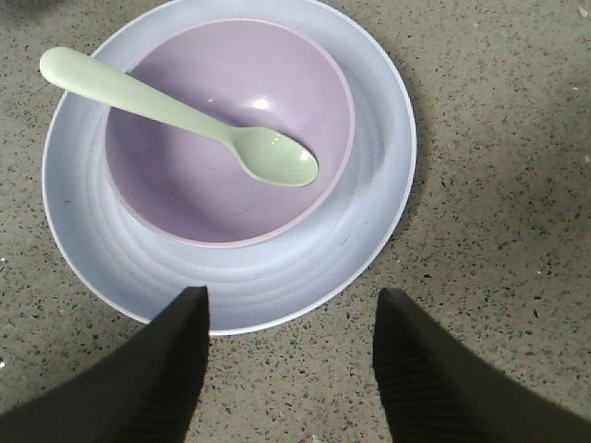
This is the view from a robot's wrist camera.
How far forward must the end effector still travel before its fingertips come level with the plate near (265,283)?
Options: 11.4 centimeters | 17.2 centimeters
11.4 centimeters
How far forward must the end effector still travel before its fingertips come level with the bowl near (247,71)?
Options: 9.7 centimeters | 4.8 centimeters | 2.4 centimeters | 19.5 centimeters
19.5 centimeters
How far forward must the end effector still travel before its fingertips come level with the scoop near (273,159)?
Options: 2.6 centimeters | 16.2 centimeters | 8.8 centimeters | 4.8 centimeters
16.2 centimeters
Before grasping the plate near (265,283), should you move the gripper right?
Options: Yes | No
No
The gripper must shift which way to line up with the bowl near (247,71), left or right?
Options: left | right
left
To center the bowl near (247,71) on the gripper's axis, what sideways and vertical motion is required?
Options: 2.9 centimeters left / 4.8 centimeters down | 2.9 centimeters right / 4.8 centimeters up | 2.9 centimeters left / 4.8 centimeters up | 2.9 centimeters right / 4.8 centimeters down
2.9 centimeters left / 4.8 centimeters up
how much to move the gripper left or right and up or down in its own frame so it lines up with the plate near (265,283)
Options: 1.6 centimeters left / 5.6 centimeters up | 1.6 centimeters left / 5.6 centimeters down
1.6 centimeters left / 5.6 centimeters down
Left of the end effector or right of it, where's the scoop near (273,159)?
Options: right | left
left
